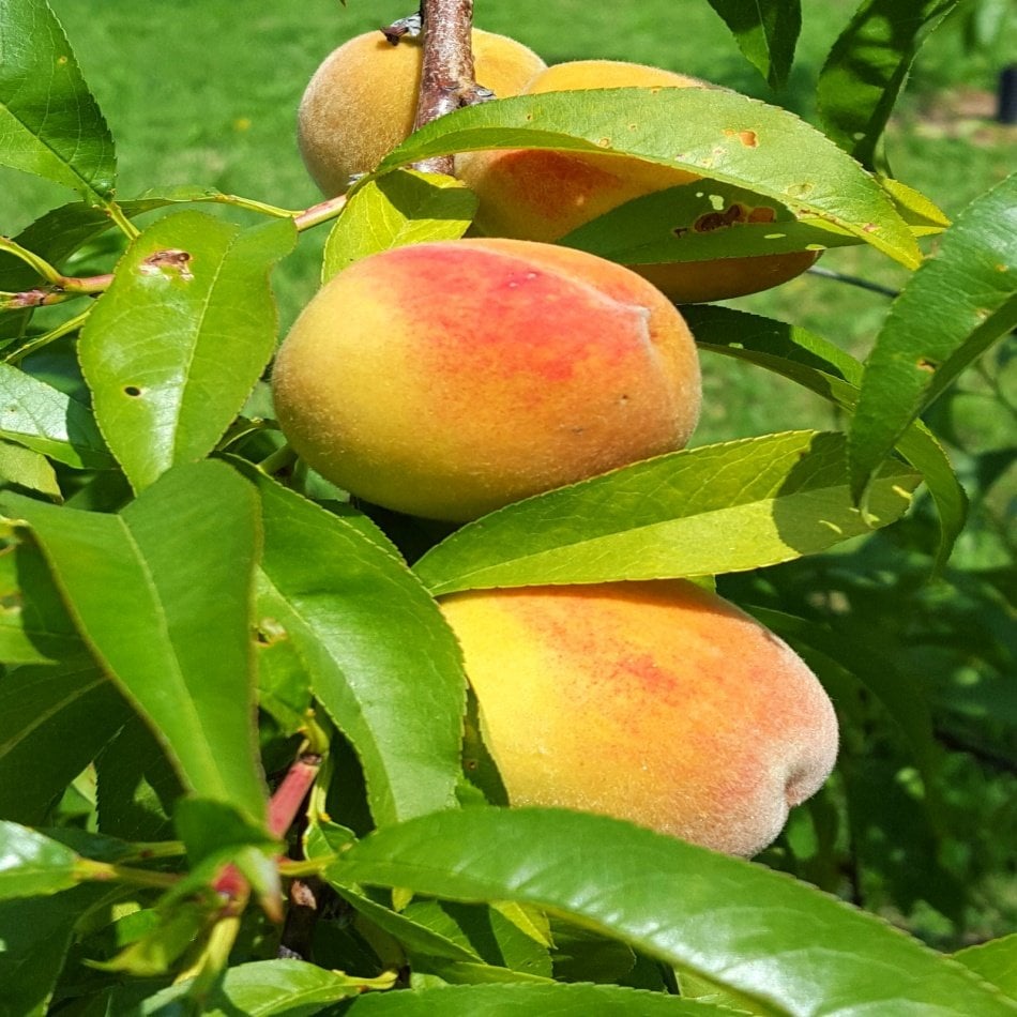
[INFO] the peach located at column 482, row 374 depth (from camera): 31.4cm.
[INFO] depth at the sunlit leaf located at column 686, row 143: 34.0cm.
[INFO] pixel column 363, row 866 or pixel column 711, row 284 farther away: Pixel column 711, row 284.
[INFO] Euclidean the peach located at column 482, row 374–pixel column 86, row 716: 9.1cm.
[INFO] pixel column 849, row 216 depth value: 33.2cm.
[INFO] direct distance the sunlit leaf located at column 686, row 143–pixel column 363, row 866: 13.7cm.
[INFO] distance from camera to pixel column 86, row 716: 33.6cm.
